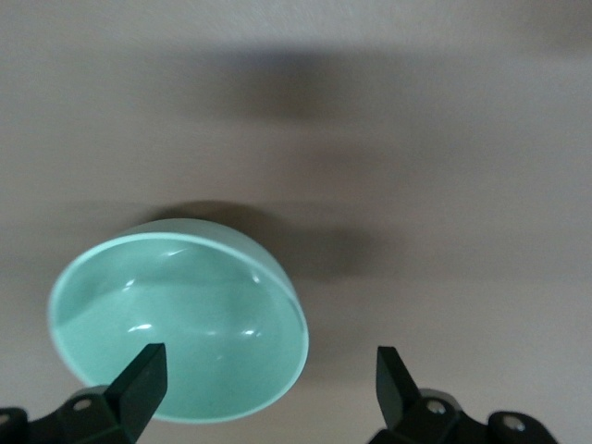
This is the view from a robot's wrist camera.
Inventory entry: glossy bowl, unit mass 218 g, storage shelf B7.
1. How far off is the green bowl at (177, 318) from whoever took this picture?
23.3 cm
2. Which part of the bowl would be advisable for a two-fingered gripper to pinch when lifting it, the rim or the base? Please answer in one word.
Rim
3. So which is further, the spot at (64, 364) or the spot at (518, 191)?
The spot at (64, 364)
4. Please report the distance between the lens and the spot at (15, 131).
19.2 cm
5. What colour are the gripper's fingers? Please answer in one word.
Black
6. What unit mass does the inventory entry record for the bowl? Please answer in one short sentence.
The recorded unit mass is 218 g.
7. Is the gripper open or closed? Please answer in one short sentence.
The gripper is open.
